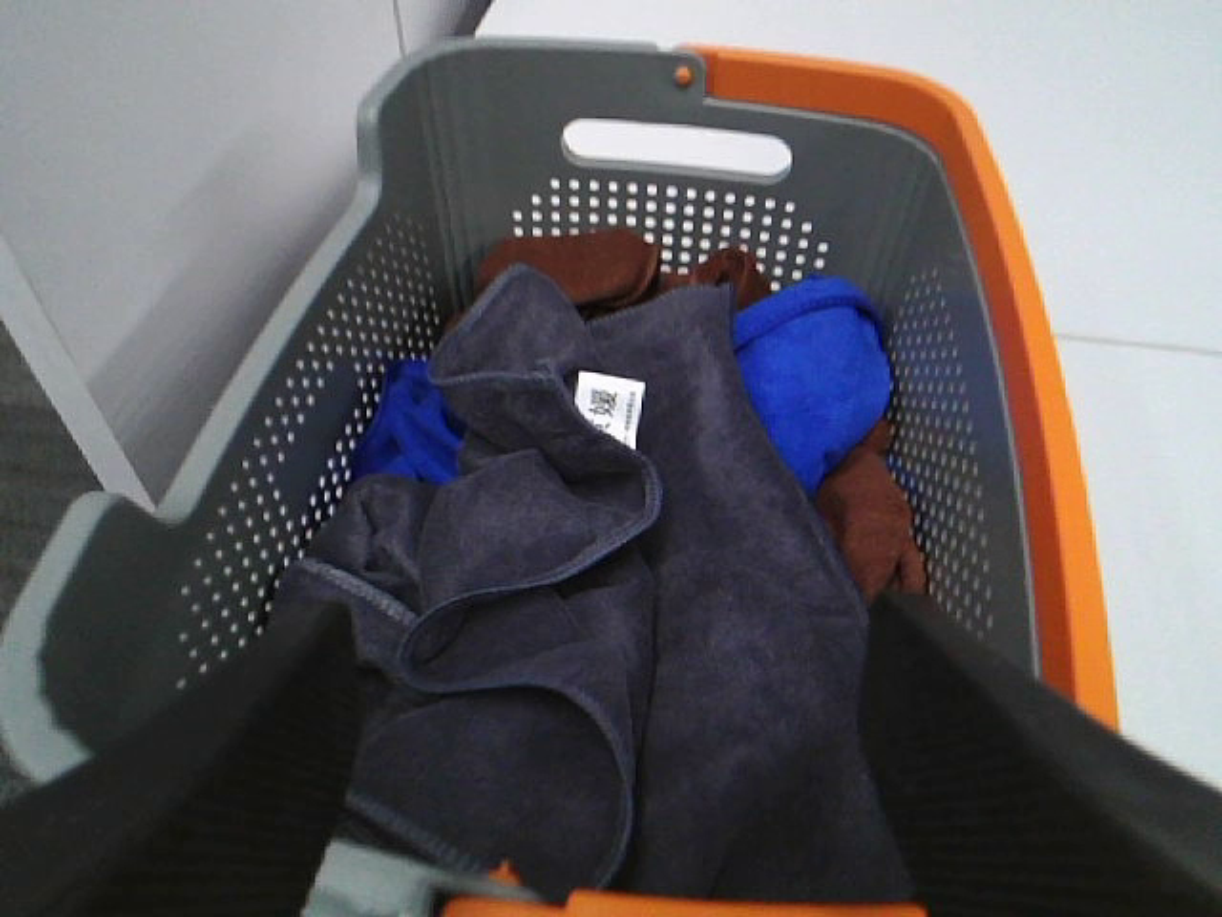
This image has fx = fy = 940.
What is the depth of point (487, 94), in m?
0.460
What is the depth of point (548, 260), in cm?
49.7
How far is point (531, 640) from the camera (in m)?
0.323
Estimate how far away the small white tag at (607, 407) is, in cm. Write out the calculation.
True size ≈ 2.2 cm
Edge pixels: (603, 433), (612, 376)
Size in the image = sqrt((612 - 603)^2 + (433 - 376)^2) = 58 px
Distance = focal length * true size / size in the image = 940 * 2.2 / 58 = 35.7 cm
